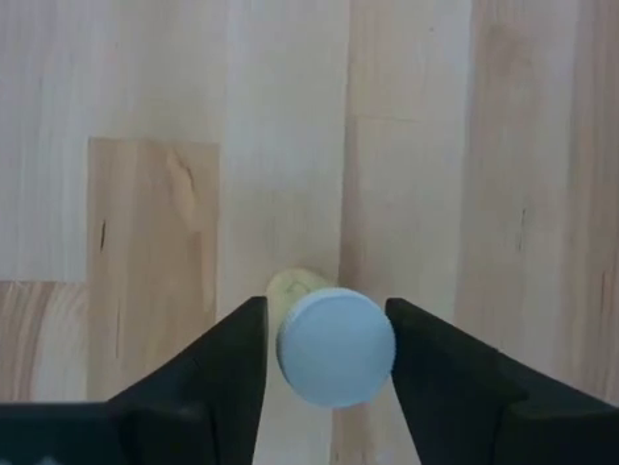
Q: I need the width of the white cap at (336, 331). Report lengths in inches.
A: 1.0 inches
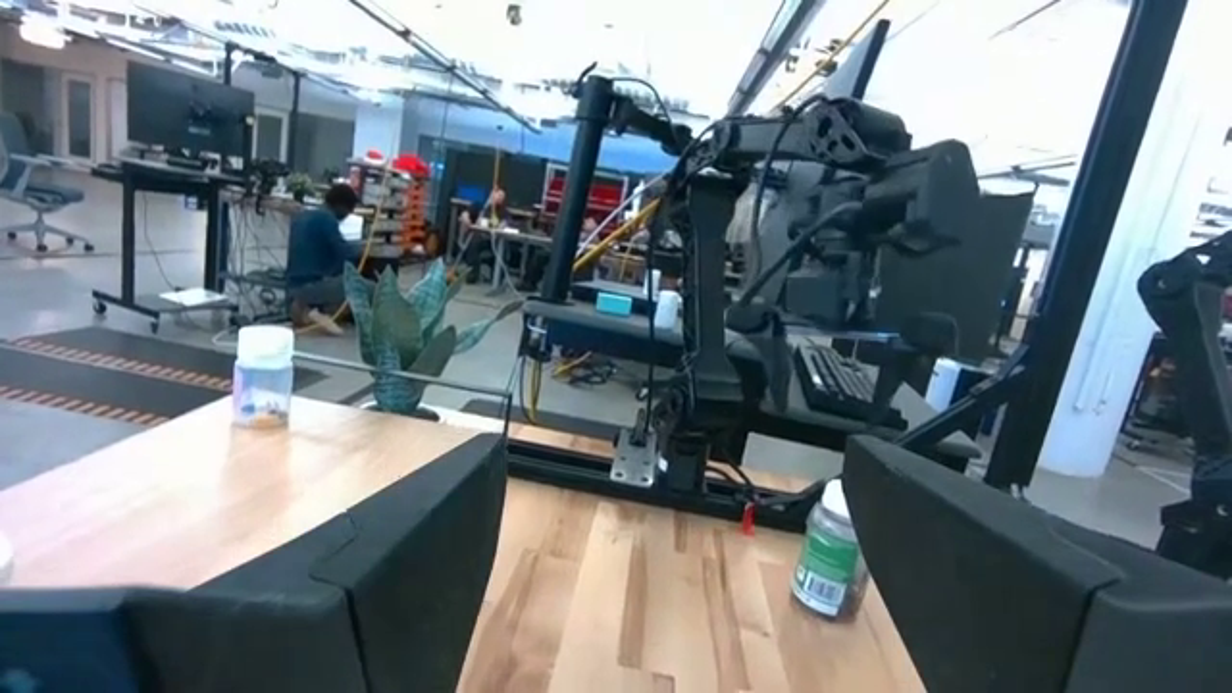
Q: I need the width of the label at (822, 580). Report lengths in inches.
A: 2.0 inches
